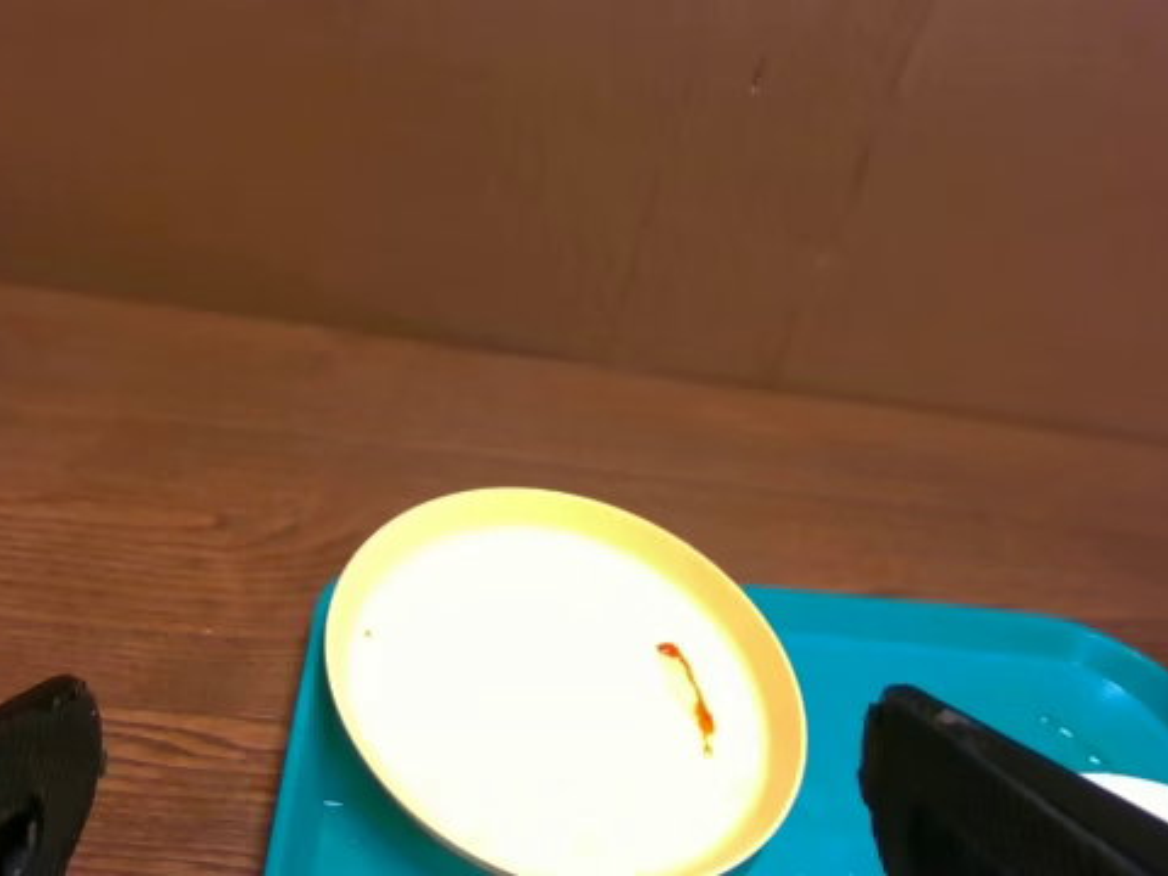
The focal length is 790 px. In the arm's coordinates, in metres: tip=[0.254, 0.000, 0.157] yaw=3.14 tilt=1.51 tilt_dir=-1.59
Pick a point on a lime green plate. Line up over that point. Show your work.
Lime green plate: at (558, 682)
Where the gripper would land: below the image
Error right in the image ≈ 0.063 m
Error up in the image ≈ 0.168 m
Image right, in the arm's axes = (cos(yaw), sin(yaw)) = (cos(3.14), sin(3.14)) = (-1.000, 0.002)
Image up, in the arm's axes = (-sin(yaw), cos(yaw)) = (-0.002, -1.000)
Move = error right * image right + error up * image up = 0.063 * (-1.000, 0.002) + 0.168 * (-0.002, -1.000) = (-0.063, -0.168) m
Goal = tip + move = (0.254, 0.000) + (-0.063, -0.168) = (0.191, -0.168) m
Length of the move = sqrt((-0.063)^2 + (-0.168)^2) = 0.179 m
Lined up to begin with (within 0.02 m)? 0.179 >= 0.02, so no
